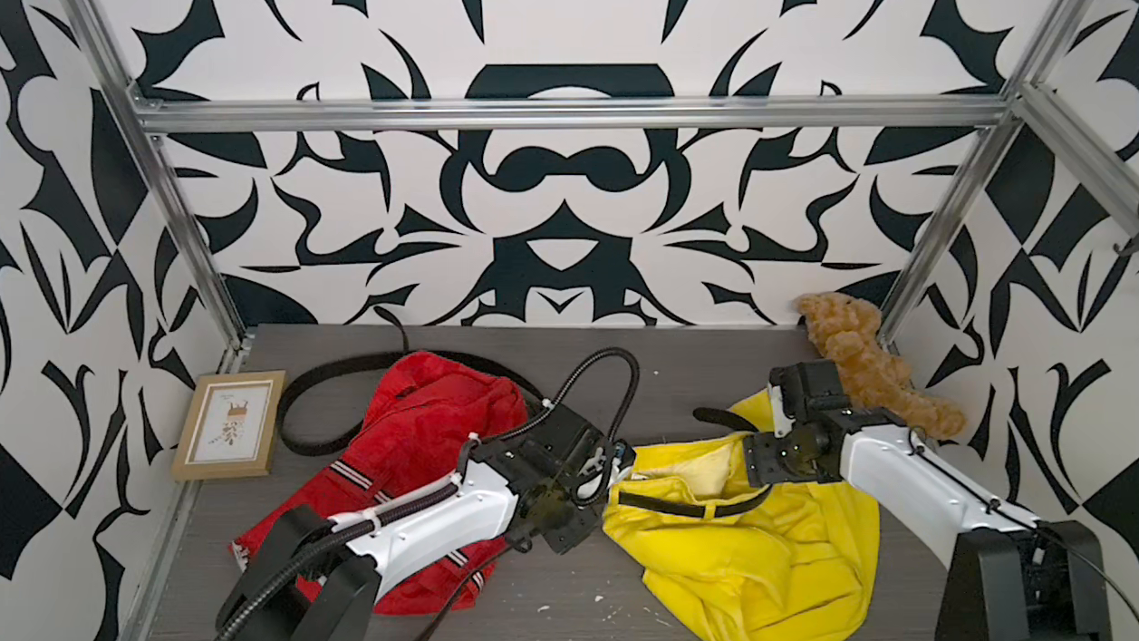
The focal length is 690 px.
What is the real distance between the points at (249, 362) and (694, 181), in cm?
79.9
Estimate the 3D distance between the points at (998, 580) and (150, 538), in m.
1.046
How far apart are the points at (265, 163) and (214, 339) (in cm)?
37.3
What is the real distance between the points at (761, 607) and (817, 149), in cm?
66.1
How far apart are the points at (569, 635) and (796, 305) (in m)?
0.707
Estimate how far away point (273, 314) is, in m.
1.236
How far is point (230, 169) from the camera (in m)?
1.013
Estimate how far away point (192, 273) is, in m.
1.126
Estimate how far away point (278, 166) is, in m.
1.014
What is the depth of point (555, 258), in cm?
115.4
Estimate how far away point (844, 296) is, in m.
1.177
